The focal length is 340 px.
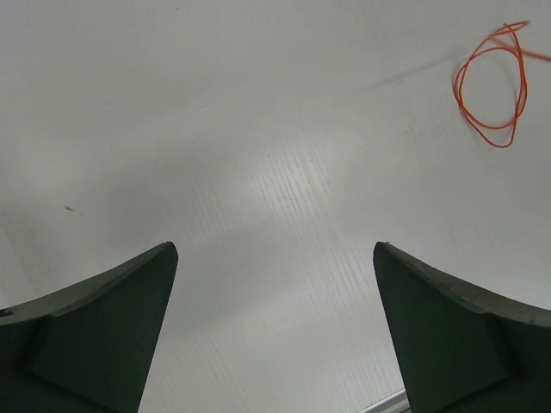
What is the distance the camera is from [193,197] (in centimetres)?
28.2

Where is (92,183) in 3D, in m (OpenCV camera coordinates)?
(-0.148, -0.023, 0.269)

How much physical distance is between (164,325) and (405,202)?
0.240 meters

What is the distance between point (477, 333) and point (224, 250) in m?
0.233

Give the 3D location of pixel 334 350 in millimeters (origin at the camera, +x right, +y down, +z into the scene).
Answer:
(52, 127, 307)

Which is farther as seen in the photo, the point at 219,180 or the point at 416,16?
the point at 416,16

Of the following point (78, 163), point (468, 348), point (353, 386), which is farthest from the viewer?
point (353, 386)

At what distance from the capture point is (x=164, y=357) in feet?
0.931

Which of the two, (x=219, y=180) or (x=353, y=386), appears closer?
(x=219, y=180)

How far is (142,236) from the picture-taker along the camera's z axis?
0.908ft

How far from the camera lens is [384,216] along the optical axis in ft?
1.013

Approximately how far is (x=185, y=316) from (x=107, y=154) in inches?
5.82

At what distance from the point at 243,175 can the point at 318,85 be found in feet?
0.336

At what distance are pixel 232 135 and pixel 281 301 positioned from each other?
0.150 m

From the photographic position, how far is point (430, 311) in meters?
0.096

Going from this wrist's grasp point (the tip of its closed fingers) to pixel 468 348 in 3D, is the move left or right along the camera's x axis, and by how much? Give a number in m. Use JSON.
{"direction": "right", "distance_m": 0.045}

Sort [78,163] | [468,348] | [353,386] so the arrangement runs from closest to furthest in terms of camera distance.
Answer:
[468,348]
[78,163]
[353,386]

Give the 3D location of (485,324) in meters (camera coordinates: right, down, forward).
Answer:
(0.044, 0.024, 0.070)

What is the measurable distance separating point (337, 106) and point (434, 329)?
24.0 cm

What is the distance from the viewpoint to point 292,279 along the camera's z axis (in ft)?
0.978

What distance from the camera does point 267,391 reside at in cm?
30.0

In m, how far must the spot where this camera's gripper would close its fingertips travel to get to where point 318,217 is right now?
0.155

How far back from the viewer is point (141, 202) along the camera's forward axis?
0.904ft

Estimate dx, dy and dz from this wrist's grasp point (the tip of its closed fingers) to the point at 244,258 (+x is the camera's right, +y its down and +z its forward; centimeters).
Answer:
(-2.6, 2.3, 14.1)

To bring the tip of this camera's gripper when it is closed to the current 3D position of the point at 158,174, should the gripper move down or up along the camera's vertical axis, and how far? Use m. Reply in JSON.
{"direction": "up", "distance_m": 0.048}

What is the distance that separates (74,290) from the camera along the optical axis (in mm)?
92

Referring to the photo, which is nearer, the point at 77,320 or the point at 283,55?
the point at 77,320
